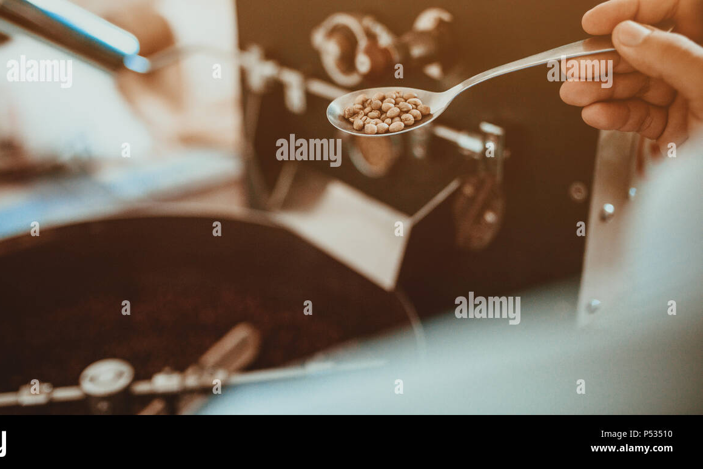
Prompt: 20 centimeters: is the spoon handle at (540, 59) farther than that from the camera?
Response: Yes.

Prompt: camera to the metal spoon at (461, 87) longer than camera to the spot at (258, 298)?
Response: No.

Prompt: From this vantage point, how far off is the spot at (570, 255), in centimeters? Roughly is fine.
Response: 55 centimeters.

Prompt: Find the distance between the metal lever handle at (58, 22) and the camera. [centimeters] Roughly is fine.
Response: 58 centimeters.

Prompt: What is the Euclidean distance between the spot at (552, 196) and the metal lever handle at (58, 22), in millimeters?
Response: 350 millimeters.

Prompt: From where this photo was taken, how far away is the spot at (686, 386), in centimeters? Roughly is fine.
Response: 57 centimeters.

